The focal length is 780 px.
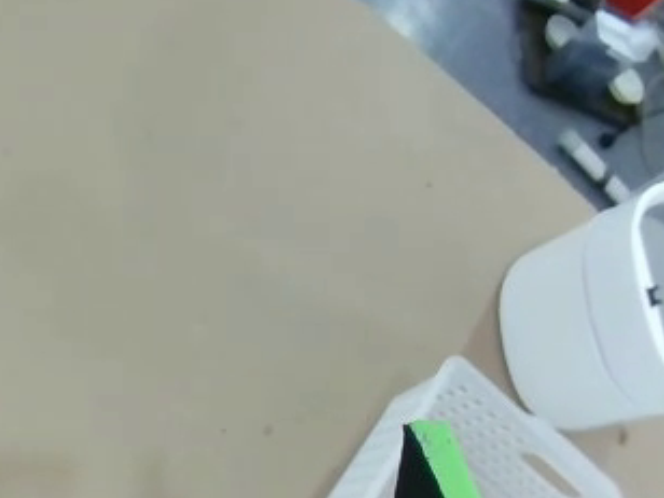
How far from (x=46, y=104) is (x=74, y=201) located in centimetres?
6.6

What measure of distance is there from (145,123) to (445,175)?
8.43 inches

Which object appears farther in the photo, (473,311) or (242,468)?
(473,311)

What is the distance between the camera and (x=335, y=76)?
54.3 cm

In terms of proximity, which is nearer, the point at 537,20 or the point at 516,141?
the point at 516,141

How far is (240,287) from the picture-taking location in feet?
1.526

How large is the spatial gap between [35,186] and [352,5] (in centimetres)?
27.9

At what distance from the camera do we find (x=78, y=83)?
18.19 inches

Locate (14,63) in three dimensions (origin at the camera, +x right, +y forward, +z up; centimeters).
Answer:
(-19.5, 44.8, 11.6)

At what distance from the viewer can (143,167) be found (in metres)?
0.463

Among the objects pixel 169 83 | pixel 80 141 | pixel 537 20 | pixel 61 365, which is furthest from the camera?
pixel 537 20

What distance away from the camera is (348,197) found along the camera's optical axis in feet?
1.692

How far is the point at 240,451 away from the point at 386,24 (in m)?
0.333

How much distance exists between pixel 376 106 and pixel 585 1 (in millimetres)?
1656

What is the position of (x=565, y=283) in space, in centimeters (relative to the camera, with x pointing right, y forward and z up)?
(14.5, 47.0, -2.2)

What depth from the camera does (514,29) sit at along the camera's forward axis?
194.6cm

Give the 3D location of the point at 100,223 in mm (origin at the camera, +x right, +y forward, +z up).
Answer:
(-134, 441, 15)

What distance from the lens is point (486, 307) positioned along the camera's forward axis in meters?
0.534

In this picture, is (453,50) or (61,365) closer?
(61,365)

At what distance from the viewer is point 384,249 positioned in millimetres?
514

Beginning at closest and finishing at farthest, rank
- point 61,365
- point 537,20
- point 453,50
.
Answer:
point 61,365 < point 453,50 < point 537,20

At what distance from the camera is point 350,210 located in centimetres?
51.3

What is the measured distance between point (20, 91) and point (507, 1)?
175.6 centimetres
